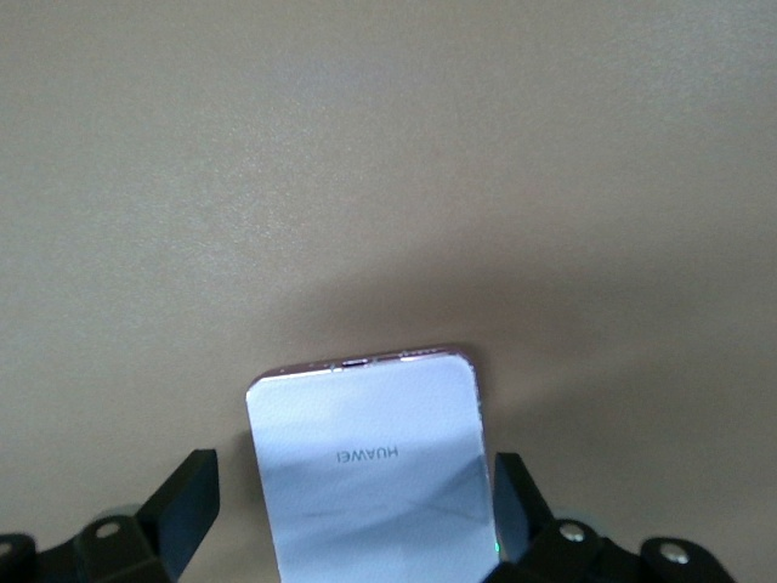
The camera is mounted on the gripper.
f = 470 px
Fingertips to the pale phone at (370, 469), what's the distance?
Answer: Approx. 0.6 inches
